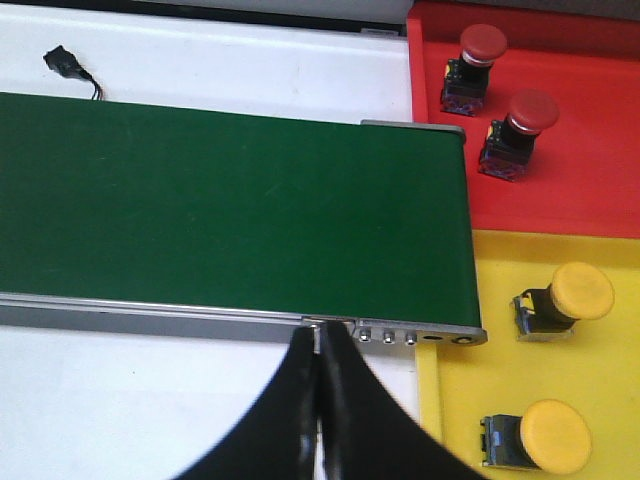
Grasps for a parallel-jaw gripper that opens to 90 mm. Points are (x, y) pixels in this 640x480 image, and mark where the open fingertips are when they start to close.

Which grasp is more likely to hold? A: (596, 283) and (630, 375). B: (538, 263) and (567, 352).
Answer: B

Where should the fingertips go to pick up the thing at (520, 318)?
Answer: [[529, 270], [592, 344]]

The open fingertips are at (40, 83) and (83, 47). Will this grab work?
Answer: Yes

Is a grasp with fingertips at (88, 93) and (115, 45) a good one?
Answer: No

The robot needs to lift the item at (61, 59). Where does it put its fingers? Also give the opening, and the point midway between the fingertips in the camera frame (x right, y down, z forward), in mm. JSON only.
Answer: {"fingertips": [[54, 82], [85, 55]], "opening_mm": 41, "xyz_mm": [-228, -148, 460]}

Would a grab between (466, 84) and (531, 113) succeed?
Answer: No

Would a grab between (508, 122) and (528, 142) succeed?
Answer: No

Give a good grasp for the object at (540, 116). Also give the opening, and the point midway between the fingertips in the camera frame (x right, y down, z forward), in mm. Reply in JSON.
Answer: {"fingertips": [[486, 114], [553, 150]], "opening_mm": 59, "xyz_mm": [163, -77, 399]}

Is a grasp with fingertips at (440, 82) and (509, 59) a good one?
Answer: Yes

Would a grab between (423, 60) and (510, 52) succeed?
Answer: Yes

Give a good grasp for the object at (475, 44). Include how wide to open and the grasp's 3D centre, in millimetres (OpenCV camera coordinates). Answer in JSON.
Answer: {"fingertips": [[439, 66], [505, 66]], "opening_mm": 58, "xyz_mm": [135, -140, 428]}

